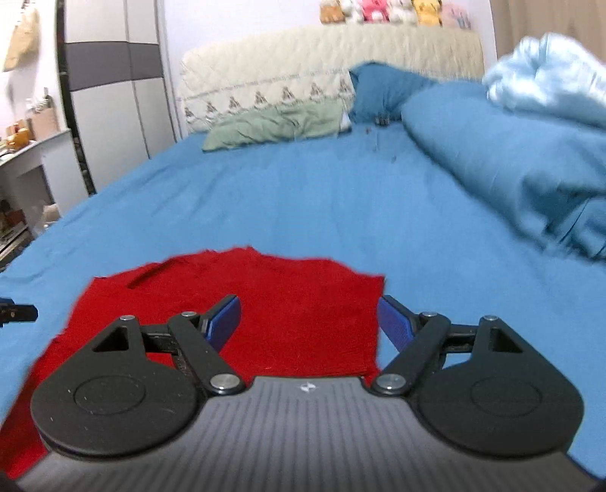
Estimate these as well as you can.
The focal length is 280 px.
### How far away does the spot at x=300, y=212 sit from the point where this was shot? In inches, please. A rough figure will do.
20 in

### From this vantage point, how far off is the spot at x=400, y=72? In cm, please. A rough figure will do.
105 cm

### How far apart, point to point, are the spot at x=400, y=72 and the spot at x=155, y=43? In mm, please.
1417 mm

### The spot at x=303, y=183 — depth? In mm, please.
627 mm

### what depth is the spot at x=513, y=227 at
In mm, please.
357 mm

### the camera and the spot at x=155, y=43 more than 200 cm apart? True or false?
false

